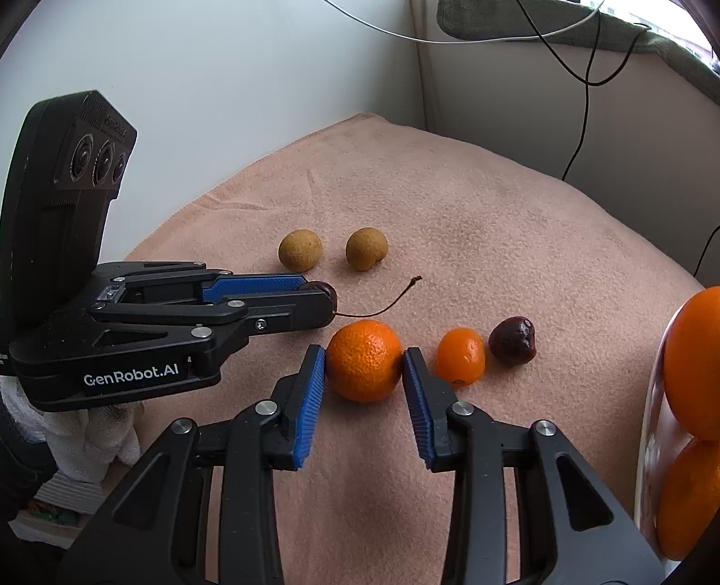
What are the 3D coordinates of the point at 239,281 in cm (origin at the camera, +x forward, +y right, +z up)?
(14.1, -6.4, 0.5)

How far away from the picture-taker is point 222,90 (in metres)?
0.211

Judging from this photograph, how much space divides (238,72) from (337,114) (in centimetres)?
15.0

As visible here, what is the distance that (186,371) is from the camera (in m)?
0.077

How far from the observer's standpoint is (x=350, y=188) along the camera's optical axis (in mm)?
236

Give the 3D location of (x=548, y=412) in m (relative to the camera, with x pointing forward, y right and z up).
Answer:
(0.106, 0.091, -0.059)

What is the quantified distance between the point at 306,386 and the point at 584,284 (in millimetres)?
170

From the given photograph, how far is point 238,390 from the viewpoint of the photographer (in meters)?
0.142

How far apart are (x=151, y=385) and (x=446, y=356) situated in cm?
11.5

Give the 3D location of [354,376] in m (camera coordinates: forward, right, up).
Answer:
(0.112, -0.002, -0.034)

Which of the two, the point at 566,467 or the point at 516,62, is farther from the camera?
the point at 516,62

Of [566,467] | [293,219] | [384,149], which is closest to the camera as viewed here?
[566,467]

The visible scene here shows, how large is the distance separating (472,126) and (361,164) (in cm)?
24.3

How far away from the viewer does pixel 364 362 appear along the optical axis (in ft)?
0.368

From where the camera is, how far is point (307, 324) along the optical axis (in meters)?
0.133

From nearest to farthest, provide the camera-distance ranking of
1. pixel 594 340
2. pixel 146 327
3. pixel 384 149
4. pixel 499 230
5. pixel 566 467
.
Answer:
pixel 566 467 < pixel 146 327 < pixel 594 340 < pixel 499 230 < pixel 384 149

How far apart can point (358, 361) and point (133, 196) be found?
28.0 cm

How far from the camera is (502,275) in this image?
155 mm

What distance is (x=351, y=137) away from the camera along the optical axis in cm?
29.8

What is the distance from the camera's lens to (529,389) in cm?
11.6

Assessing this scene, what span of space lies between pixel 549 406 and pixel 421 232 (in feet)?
0.450

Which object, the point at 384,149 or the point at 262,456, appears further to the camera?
the point at 384,149
